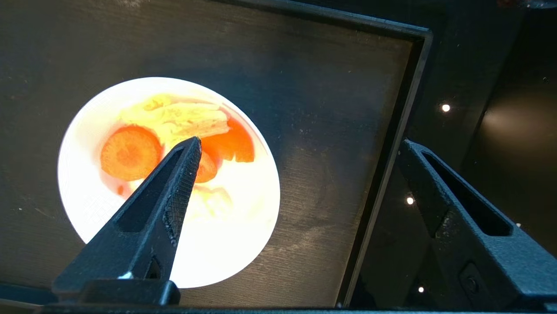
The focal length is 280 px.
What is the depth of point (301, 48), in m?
0.165
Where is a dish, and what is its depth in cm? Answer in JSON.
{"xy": [153, 111], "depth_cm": 16.2}
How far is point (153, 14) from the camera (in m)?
0.162
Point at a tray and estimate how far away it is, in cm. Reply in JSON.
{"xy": [316, 66], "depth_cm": 16.7}
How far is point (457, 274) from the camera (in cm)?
8.2
